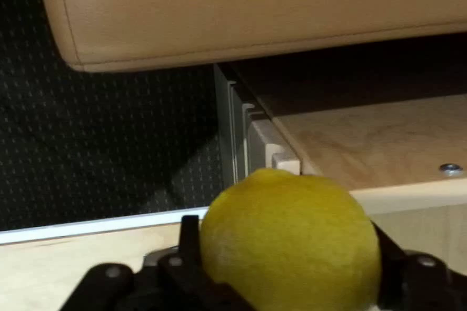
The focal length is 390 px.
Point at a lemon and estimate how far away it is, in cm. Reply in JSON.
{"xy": [290, 242], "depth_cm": 12.8}
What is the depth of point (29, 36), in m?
0.88
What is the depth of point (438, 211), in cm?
25.4
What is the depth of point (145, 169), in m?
1.05
